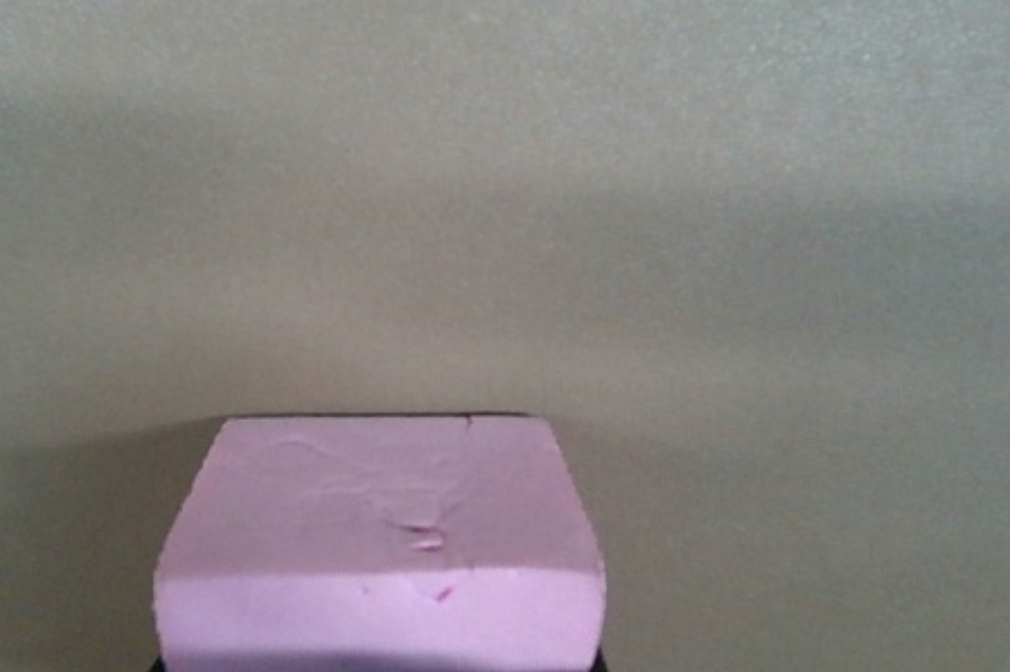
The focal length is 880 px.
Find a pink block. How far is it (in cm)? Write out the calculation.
Position in the image: (379, 585)
Edge pixels: (163, 649), (596, 649)
Span in the image = 596 - 163 = 433 px
True span ≈ 6.1 cm
Depth = focal length · true span / span in the image = 880 · 6.1 / 433 = 12.4 cm
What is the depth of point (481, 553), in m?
0.124
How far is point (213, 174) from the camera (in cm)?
16.0
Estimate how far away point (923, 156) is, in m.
0.171
